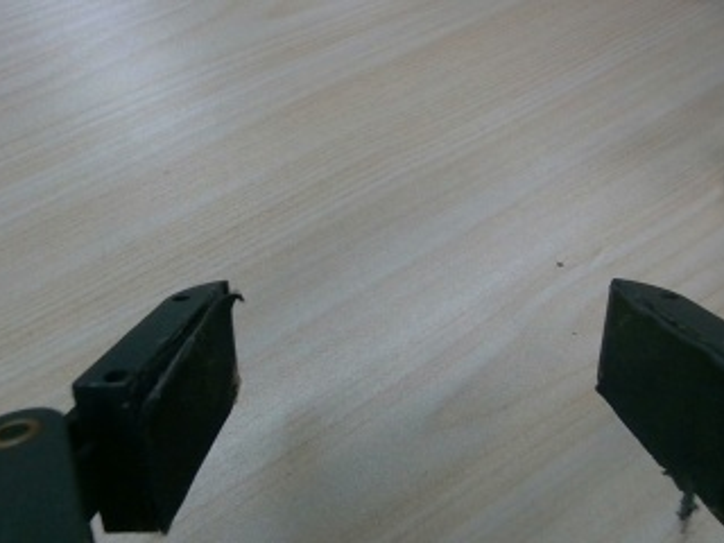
Measured from the camera, the point at (x=188, y=202) is two hundred ten millimetres away.
The depth of the point at (x=428, y=46) is two hundred forty-four millimetres.
Looking through the camera, the point at (x=516, y=372) is about one hundred seventy-three millimetres away.
